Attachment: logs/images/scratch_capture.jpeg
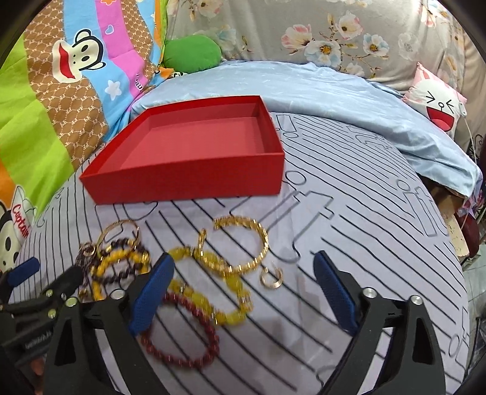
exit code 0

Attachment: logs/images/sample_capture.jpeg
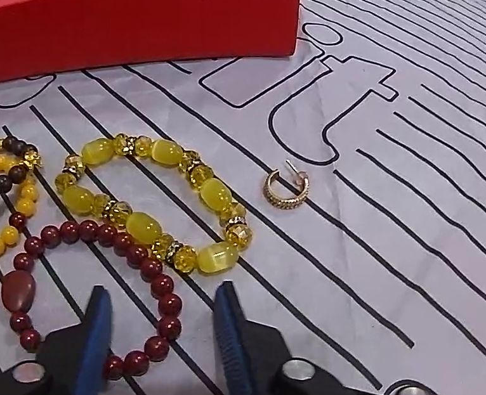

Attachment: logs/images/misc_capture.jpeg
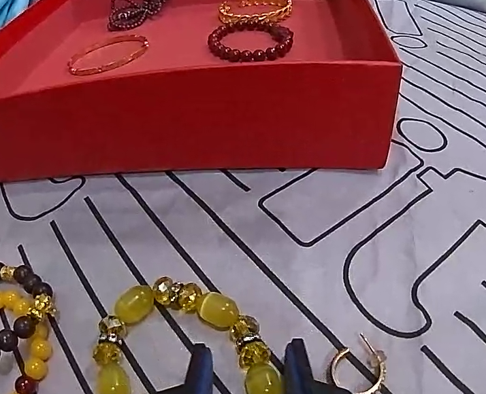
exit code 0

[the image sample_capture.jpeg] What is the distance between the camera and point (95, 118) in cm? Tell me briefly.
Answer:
Somewhere near 18 centimetres.
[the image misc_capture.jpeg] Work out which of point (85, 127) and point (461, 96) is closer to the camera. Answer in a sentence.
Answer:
It's point (85, 127).
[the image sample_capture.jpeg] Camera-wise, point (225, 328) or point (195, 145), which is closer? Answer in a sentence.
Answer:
It looks like point (225, 328) is nearer.
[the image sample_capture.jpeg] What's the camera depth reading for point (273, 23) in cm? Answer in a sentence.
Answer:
The depth is 19 centimetres.
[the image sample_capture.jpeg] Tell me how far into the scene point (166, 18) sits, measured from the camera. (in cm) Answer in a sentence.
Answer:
The camera is 18 centimetres from point (166, 18).
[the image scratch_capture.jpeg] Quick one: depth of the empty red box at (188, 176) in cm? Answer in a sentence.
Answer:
I'd say 17 centimetres.
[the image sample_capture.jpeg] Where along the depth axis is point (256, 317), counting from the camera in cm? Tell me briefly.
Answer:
Somewhere near 13 centimetres.
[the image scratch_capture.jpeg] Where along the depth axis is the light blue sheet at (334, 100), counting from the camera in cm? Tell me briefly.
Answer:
39 centimetres from the camera.
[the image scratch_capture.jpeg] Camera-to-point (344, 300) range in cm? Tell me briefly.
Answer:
Looks like 7 centimetres.
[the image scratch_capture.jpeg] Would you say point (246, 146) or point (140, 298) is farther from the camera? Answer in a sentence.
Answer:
Point (246, 146) is further away.
